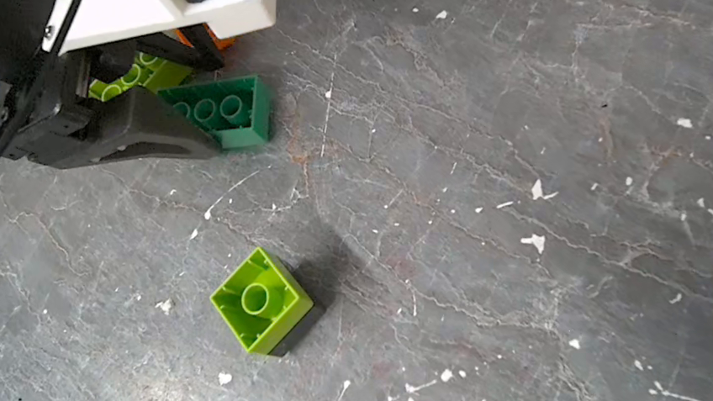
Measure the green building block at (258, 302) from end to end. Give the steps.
Actual size ≈ 3.8 cm
Opposite edges: (231, 275), (288, 332)
Size in the image = √((288 − 231)² + (332 − 275)²) = 81 px
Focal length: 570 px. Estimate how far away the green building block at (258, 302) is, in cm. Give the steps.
Distance from the camera = focal length × actual size ÷ size in the image = 570 × 3.8 ÷ 81 = 26.7 cm
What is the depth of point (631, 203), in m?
0.268
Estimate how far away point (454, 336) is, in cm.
26.8
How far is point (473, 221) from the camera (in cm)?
28.4
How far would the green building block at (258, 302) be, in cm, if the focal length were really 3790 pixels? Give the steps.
Distance from the camera = focal length × actual size ÷ size in the image = 3790 × 3.8 ÷ 81 = 177.8 cm
